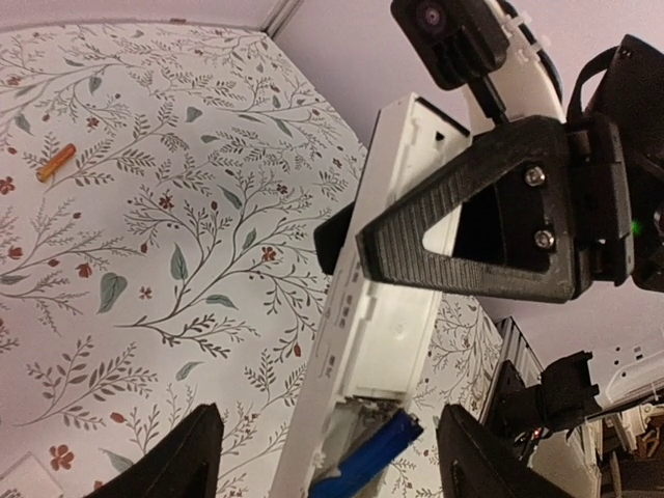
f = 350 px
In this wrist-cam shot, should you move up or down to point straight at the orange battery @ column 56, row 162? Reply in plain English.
Camera frame says up.

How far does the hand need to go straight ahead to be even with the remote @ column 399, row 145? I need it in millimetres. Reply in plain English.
Something like 39 mm.

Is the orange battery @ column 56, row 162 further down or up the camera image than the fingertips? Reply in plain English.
In the camera image, the orange battery @ column 56, row 162 appears further up.

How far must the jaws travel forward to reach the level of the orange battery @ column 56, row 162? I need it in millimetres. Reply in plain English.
Around 167 mm forward.

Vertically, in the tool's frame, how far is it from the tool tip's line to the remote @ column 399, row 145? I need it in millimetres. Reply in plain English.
Move 71 mm up.

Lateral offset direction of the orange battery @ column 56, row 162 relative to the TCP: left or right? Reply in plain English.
I'd say left.

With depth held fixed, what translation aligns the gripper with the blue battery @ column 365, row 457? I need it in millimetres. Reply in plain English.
10 mm right and 3 mm down, then it's aligned.

